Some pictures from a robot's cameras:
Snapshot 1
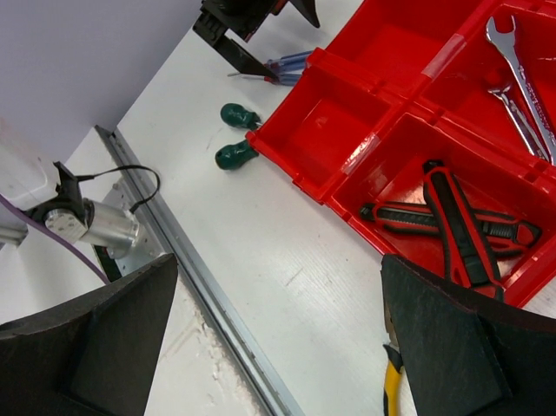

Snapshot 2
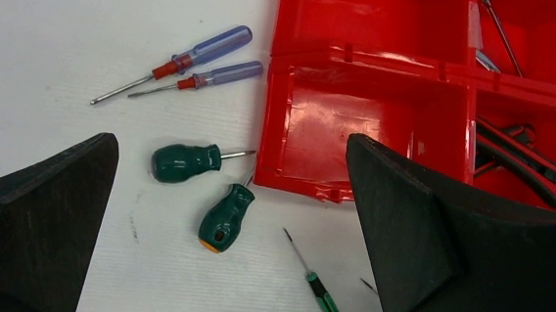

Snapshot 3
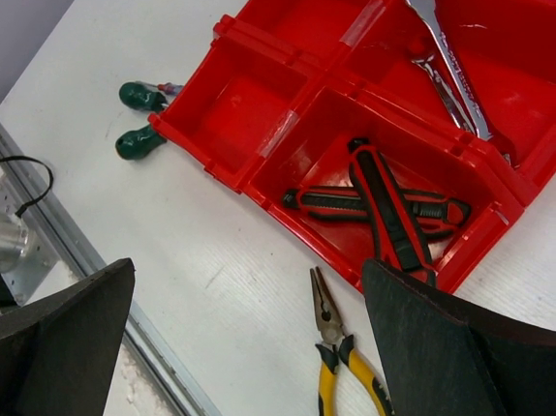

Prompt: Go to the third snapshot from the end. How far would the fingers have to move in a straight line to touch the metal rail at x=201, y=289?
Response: 34.5 cm

